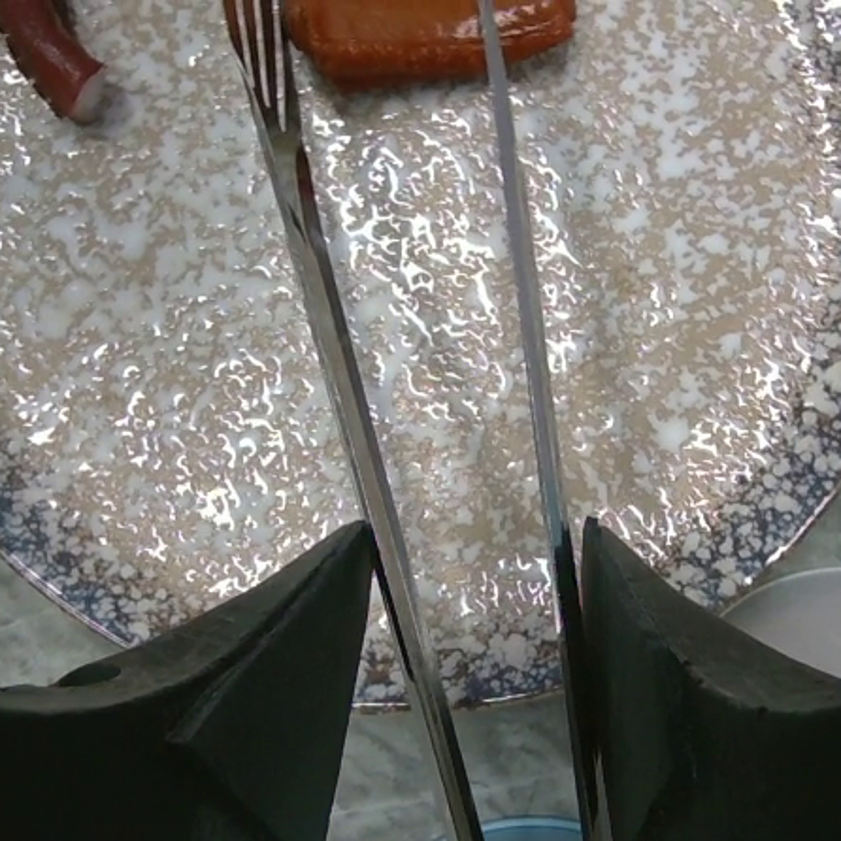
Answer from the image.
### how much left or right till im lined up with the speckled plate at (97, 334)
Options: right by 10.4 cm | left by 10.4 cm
left by 10.4 cm

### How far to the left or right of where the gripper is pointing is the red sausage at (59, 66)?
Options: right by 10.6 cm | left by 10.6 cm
left by 10.6 cm

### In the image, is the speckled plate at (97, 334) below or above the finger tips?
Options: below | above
above

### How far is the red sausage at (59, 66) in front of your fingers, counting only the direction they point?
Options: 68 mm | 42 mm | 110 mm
110 mm

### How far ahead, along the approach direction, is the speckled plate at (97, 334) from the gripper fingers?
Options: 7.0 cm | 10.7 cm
7.0 cm

